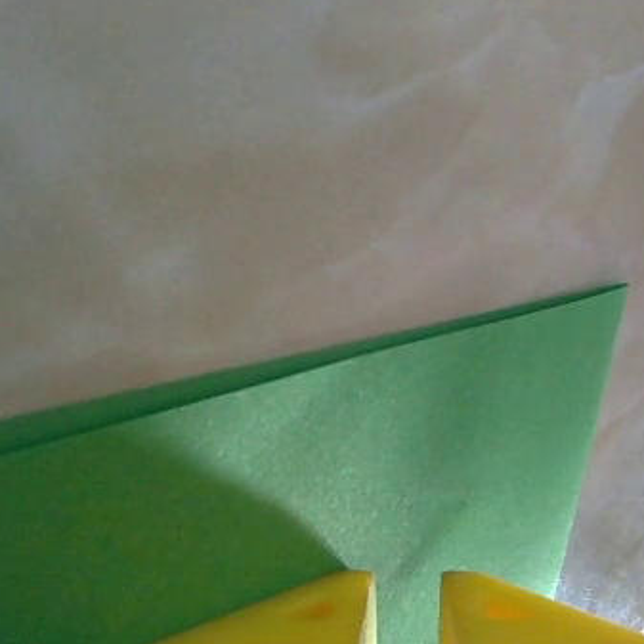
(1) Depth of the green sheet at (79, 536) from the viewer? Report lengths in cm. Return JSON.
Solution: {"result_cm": 6.0}
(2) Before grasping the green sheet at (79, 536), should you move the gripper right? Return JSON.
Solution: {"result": false}
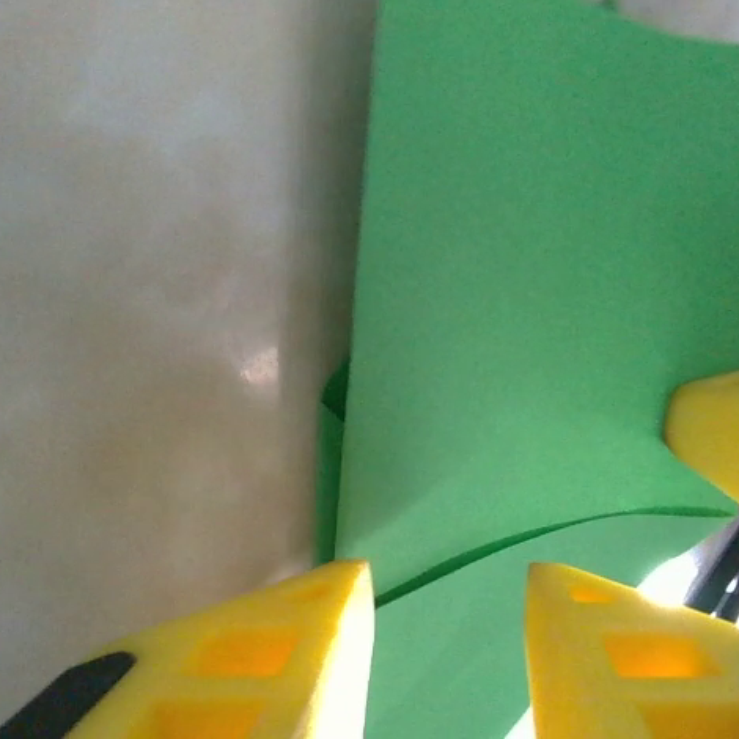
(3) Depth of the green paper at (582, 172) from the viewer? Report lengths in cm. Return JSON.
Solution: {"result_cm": 10.3}
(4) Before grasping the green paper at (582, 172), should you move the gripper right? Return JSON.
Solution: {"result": true}
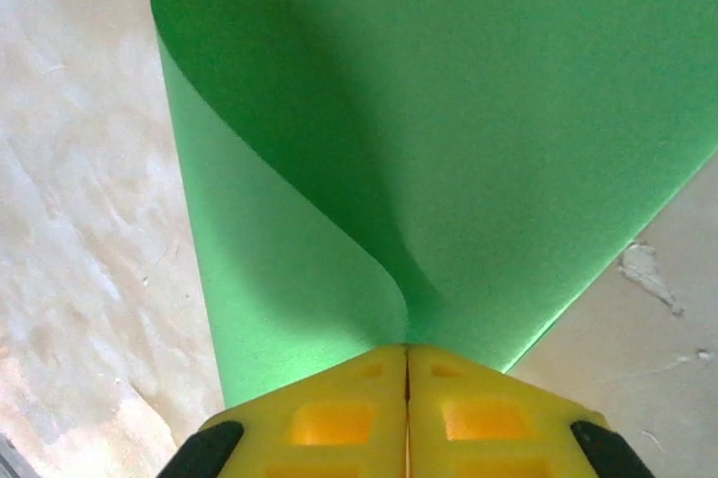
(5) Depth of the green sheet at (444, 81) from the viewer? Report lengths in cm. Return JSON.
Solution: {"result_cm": 8.4}
